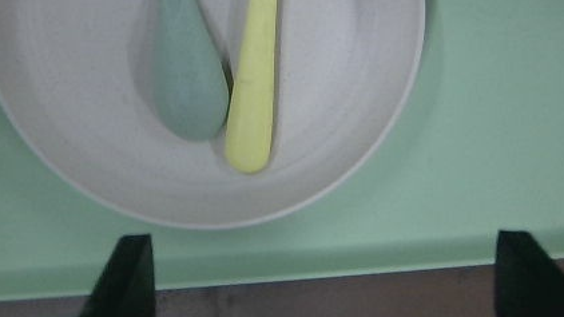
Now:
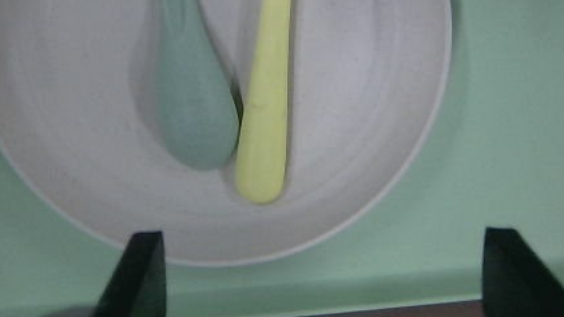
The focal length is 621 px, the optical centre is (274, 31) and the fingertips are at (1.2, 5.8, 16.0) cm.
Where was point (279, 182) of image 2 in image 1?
[266, 153]
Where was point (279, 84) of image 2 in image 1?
[266, 61]
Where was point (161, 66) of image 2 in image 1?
[157, 42]
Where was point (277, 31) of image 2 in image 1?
[265, 11]
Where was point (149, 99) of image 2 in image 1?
[146, 73]
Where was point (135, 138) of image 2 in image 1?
[133, 110]
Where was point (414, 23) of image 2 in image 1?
[392, 6]
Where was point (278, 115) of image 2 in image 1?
[265, 90]
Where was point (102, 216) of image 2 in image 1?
[101, 181]
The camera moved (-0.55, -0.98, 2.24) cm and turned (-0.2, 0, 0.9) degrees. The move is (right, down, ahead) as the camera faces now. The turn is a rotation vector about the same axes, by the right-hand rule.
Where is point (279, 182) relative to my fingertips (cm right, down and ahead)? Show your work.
In image 1: (266, 153)
Lens distortion: small
Without the rotation = (266, 153) rotated by (0.2, 0, -0.9) degrees = (268, 151)
Disparity in y = 151 - 182 = -31 px
Pixels from centre = 151 - 31 = 120 px
Depth = (focal length × move down - pixels from centre × move ahead) / disparity = (621 × (-0.98) - 120 × 2.24) / (-31) = (-608.58 - 268.8) / (-31) = -877.38 / (-31) = 28.3 cm
Right of the camera = (x - centre x) × depth / focal length = (279 - 274) × 28.3 / 621 = 0.2 cm
Down from the camera = (y - centre y) × depth / focal length = (182 - 31) × 28.3 / 621 = 6.9 cm
Offset = (right, down, depth) - fingertips = (0.2, 6.9, 28.3) - (1.2, 5.8, 16.0) = (-1.0, 1.1, 12.3) cm
Would the fingertips close on that exact spot? no
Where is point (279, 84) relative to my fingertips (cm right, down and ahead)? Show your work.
In image 1: (266, 61)
Lens distortion: small
Without the rotation = (266, 61) rotated by (0.2, 0, -0.9) degrees = (266, 59)
Disparity in y = 59 - 84 = -25 px
Pixels from centre = 59 - 31 = 28 px
Depth = (focal length × move down - pixels from centre × move ahead) / disparity = (621 × (-0.98) - 28 × 2.24) / (-25) = (-608.58 - 62.72) / (-25) = -671.3 / (-25) = 26.9 cm
Right of the camera = (x - centre x) × depth / focal length = (279 - 274) × 26.9 / 621 = 0.2 cm
Down from the camera = (y - centre y) × depth / focal length = (84 - 31) × 26.9 / 621 = 2.3 cm
Offset = (right, down, depth) - fingertips = (0.2, 2.3, 26.9) - (1.2, 5.8, 16.0) = (-1.0, -3.5, 10.9) cm
Would the fingertips close on that exact spot? no
